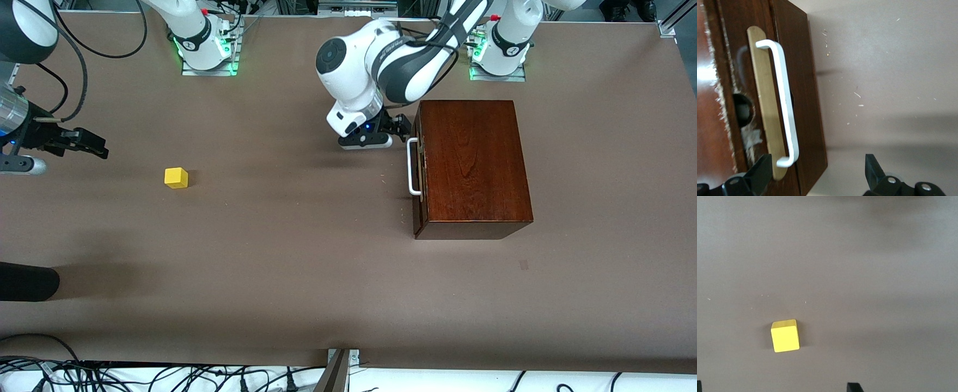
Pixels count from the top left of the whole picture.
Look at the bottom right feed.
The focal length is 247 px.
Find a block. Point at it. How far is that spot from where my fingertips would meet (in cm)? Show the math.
Where the fingertips would meet: at (776, 388), depth ≈ 16.4 cm
Block: at (785, 335), depth ≈ 47.5 cm
Forward = object depth - fingertip depth = 47.5 - 16.4 = 31.1 cm
Right of the fingertips ≈ -0.4 cm
Down from the fingertips ≈ 1.1 cm
Straight-line distance = √(forward² + right² + down²) = √(31.1² + (-0.4)² + 1.1²) = 31.1 cm
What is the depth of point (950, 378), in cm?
54.1
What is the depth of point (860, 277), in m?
0.499
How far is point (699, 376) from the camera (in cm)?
54.4
